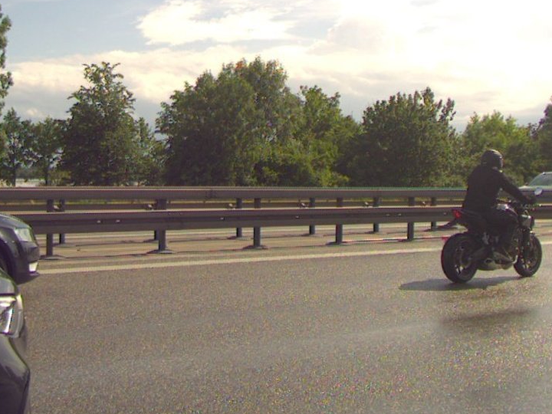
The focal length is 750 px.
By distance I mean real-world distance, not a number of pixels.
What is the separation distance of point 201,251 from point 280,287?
3220 mm

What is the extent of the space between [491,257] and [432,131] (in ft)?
138

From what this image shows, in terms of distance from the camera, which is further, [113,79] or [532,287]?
[113,79]

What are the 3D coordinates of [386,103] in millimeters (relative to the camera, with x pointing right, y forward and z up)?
(7478, 54074, 6964)

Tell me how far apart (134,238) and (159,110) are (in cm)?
4394

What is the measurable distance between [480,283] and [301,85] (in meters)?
57.9

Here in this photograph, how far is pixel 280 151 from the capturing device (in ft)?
158

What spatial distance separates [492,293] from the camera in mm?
9272

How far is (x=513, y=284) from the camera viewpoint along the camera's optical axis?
10.0 m

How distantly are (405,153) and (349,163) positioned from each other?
13.4 feet

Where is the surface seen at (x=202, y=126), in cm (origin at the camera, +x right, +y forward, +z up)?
(-425, 4340, 442)

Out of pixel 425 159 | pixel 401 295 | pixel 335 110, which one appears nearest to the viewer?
pixel 401 295

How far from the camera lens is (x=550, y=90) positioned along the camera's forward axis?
71.9 m

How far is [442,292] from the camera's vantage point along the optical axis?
897 cm

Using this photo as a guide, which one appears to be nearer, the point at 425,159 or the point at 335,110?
the point at 425,159

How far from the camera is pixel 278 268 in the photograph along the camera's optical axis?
10355 mm

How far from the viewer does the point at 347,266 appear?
10.9 meters

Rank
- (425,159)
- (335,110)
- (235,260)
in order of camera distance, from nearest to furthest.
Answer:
(235,260) → (425,159) → (335,110)

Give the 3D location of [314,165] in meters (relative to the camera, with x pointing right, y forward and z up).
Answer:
(2.35, 49.16, 2.58)

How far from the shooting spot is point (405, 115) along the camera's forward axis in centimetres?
5343

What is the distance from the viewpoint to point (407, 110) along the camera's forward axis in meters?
53.1

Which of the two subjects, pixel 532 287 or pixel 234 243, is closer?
pixel 532 287

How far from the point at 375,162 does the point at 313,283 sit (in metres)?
43.5
